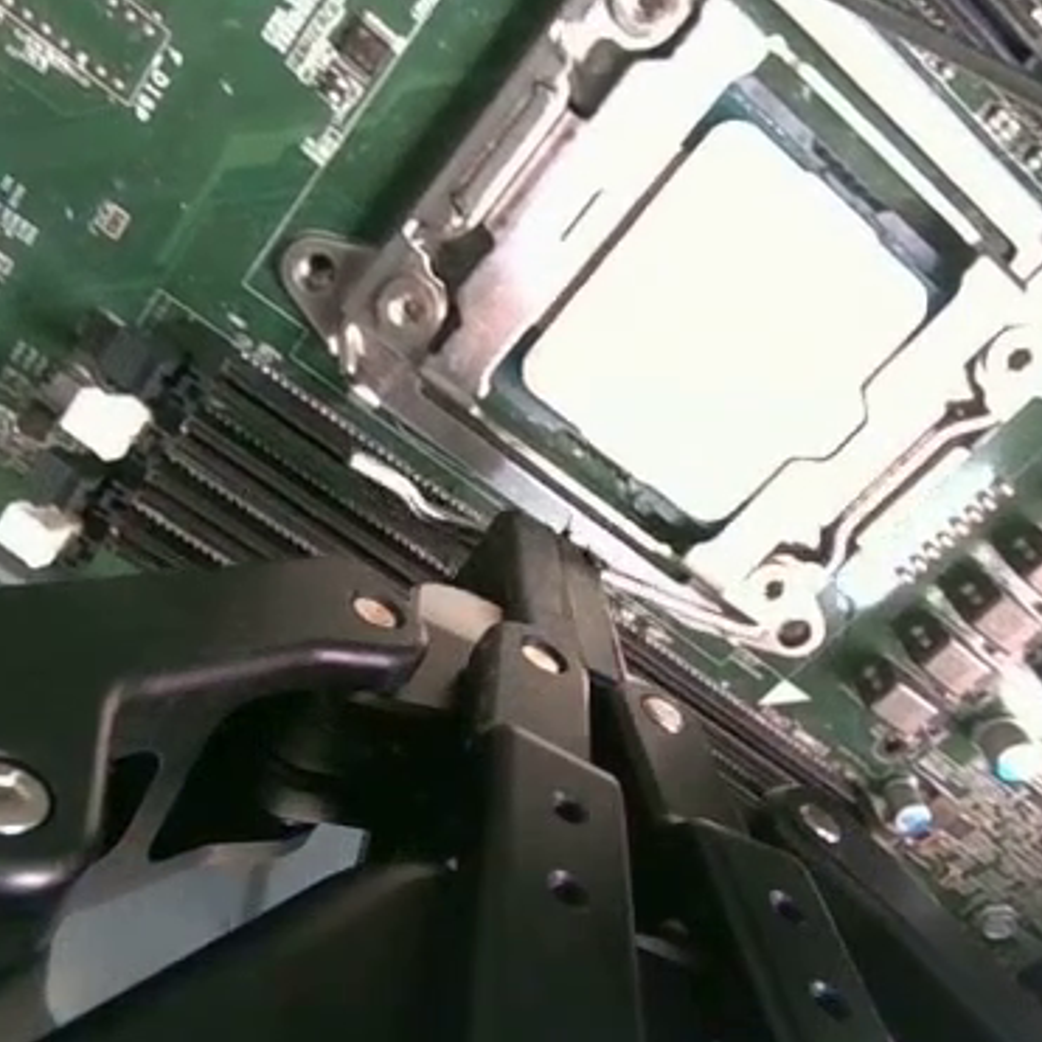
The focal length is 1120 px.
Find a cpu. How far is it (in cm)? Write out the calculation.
Pixel: (731, 315)
Endpoints: (624, 468), (844, 201)
Apparent size = sqrt((844 - 624)^2 + (468 - 201)^2) = 346 px
Real size: about 4.4 cm
Depth = focal length * real size / apparent size = 1120 * 4.4 / 346 = 14.2 cm
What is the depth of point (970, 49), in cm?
13.7
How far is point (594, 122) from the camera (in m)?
0.136
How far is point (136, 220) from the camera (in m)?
0.150
